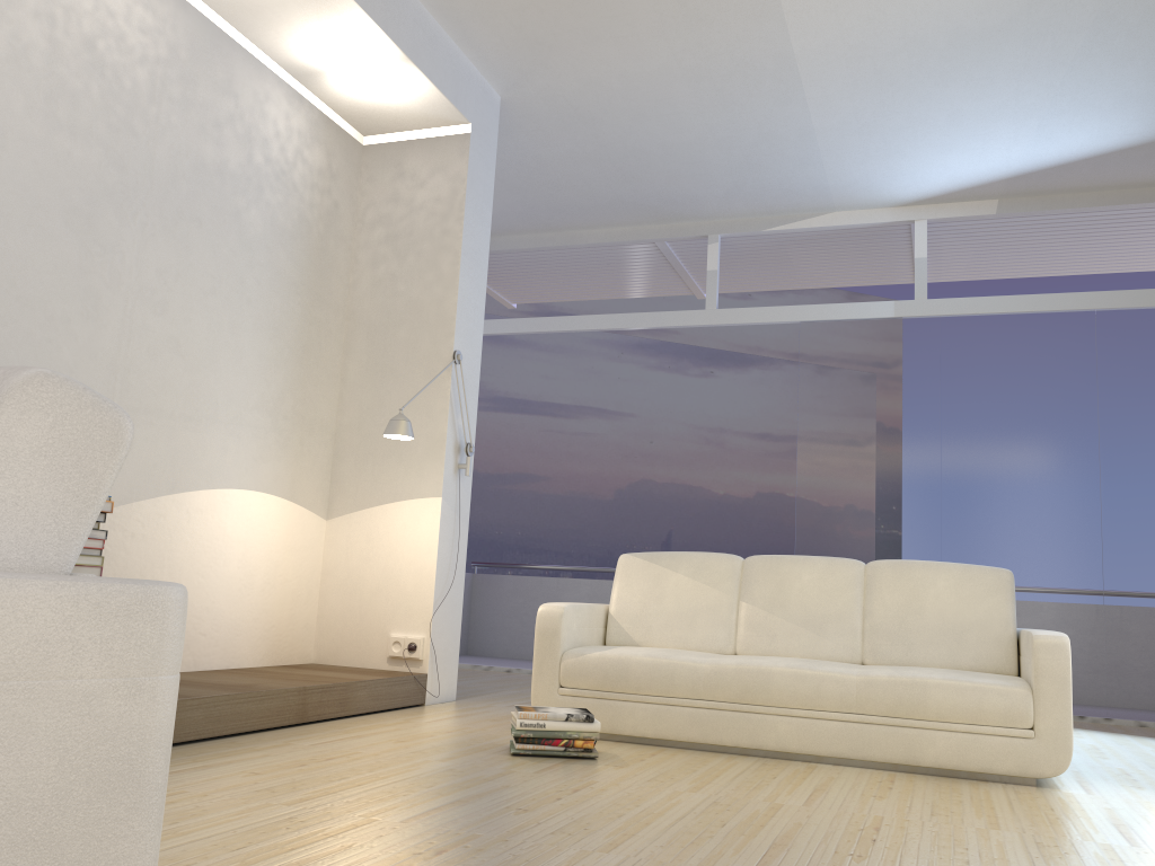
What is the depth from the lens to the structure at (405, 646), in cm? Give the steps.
Edges: (389, 643), (425, 647)
True span across the view ≈ 19.1 cm
Span in pixels = √((425 − 389)² + (647 − 643)²) = 36 px
Focal length ≈ 1000 px
Distance from the camera = focal length × true span / span in pixels = 1000 × 19.1 / 36 = 530.6 cm
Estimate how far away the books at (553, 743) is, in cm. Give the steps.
Edges: (510, 742), (595, 744)
True span across the view ≈ 32.6 cm
Span in pixels = √((595 − 510)² + (744 − 742)²) = 85 px
Distance from the camera = focal length × true span / span in pixels = 1000 × 32.6 / 85 = 383.5 cm
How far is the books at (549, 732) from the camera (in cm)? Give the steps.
Edges: (510, 731), (599, 733)
True span across the view ≈ 34.2 cm
Span in pixels = √((599 − 510)² + (733 − 731)²) = 89 px
Distance from the camera = focal length × true span / span in pixels = 1000 × 34.2 / 89 = 384.3 cm
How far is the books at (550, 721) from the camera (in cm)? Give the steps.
Edges: (510, 722), (600, 724)
True span across the view ≈ 34.7 cm
Span in pixels = √((600 − 510)² + (724 − 722)²) = 90 px
Distance from the camera = focal length × true span / span in pixels = 1000 × 34.7 / 90 = 385.6 cm
